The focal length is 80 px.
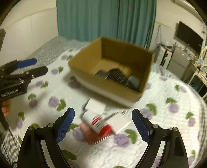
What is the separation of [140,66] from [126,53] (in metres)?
0.08

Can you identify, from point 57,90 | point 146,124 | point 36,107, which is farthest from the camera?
point 57,90

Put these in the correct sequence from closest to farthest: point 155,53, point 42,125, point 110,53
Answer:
point 42,125
point 110,53
point 155,53

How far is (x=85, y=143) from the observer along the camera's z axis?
155 millimetres

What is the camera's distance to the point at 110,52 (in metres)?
0.33

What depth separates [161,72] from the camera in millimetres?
319

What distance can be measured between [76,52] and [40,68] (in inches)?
13.68

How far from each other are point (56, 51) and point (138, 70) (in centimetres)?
53.3

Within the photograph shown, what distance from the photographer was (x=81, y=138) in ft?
0.54

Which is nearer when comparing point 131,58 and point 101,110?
point 101,110

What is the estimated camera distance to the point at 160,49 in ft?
3.62

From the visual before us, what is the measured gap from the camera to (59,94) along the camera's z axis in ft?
0.85

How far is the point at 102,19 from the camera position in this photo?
1.21 m

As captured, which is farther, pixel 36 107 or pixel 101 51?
pixel 101 51

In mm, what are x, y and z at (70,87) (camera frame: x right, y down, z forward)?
(-124, 13, 284)

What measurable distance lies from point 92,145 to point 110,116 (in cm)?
9.8

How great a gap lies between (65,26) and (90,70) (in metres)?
1.03

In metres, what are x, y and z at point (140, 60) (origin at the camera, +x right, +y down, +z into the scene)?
(0.141, -0.093, 0.279)

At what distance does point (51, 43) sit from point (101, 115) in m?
0.83

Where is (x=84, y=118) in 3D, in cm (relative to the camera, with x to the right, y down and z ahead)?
(-4.8, 8.8, 18.8)

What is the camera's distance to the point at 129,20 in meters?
1.48

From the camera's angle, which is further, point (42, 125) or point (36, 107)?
point (36, 107)

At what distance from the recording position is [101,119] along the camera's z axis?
181mm
